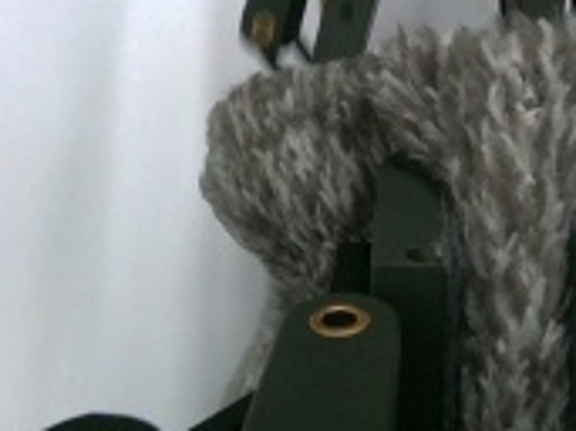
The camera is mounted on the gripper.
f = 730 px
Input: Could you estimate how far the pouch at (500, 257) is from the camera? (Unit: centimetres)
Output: It's about 8.3 centimetres away.
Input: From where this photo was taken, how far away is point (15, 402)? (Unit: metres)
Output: It's 0.284 metres away.
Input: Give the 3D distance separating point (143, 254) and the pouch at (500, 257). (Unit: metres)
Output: That's roughly 0.228 metres.
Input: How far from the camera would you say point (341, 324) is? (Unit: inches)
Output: 3.0 inches.
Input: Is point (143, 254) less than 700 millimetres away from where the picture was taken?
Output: Yes
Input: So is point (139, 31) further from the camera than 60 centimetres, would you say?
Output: No
